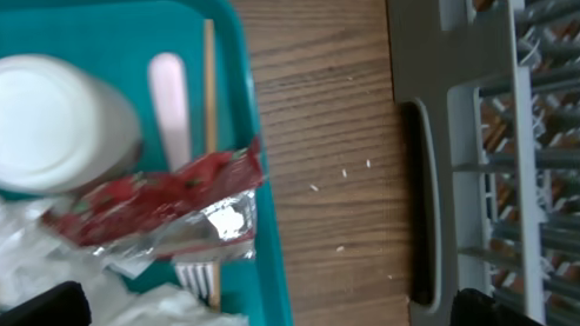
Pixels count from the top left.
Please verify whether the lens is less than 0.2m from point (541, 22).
No

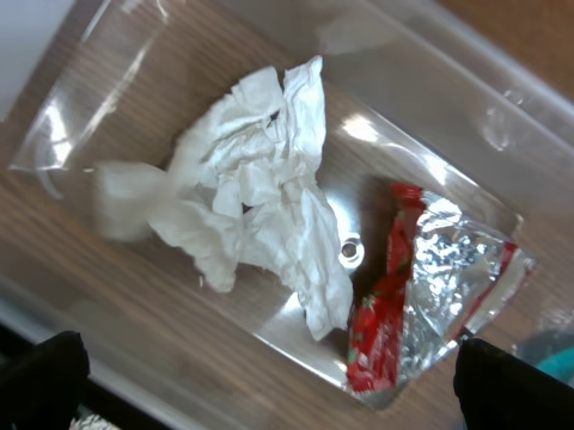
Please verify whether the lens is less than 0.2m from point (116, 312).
No

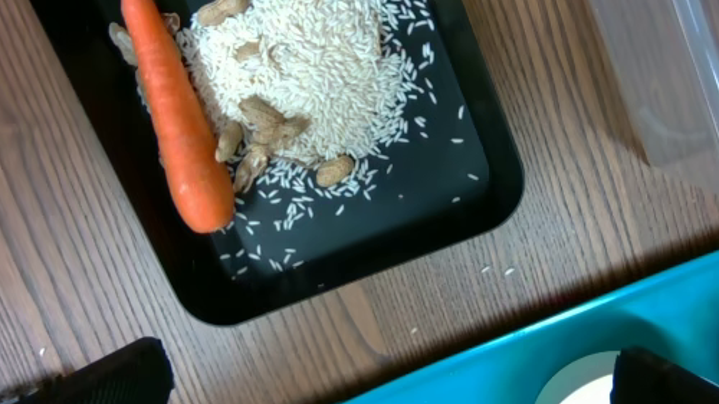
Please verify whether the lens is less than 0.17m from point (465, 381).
No

